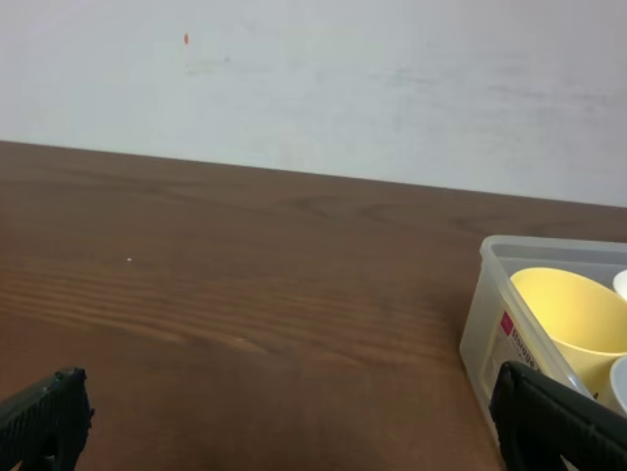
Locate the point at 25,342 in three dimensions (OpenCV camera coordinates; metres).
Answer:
(-0.215, 0.079, 0.299)

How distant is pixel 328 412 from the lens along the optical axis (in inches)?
11.17

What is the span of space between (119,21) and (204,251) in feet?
1.139

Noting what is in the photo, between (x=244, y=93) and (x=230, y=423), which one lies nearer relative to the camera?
(x=230, y=423)

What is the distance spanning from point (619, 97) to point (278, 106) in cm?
42.3

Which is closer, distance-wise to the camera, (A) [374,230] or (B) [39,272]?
(B) [39,272]

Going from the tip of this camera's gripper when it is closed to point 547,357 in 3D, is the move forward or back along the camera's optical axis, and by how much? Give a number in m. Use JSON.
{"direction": "forward", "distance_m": 0.118}

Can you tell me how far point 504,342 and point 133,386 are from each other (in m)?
0.239

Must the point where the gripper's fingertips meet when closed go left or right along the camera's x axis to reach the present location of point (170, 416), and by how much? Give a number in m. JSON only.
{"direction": "left", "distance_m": 0.084}

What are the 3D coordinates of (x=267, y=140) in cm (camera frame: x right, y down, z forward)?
(-6.6, -13.3, 59.6)

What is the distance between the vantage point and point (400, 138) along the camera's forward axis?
1.906 feet

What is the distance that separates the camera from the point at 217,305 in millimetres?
359

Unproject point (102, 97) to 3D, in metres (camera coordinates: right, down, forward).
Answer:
(-0.301, -0.197, 0.583)

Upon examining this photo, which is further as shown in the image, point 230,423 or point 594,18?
point 594,18

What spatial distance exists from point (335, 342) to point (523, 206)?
0.394m

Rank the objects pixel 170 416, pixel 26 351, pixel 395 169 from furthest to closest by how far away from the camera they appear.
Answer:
1. pixel 395 169
2. pixel 26 351
3. pixel 170 416

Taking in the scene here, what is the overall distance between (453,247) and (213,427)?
0.329 metres

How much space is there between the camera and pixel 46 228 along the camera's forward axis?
42.9cm

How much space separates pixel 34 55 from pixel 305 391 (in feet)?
1.931

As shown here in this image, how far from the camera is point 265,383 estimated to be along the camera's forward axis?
11.67 inches

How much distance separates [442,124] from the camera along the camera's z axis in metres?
0.569

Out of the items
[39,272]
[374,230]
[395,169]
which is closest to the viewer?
[39,272]

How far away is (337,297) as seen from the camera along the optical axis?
387 millimetres

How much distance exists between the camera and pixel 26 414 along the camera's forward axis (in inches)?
2.76

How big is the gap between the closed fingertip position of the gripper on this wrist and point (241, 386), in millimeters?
213

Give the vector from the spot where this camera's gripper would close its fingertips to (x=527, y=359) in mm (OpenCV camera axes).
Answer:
(119, 31, 133)

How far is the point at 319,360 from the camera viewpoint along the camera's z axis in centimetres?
32.2
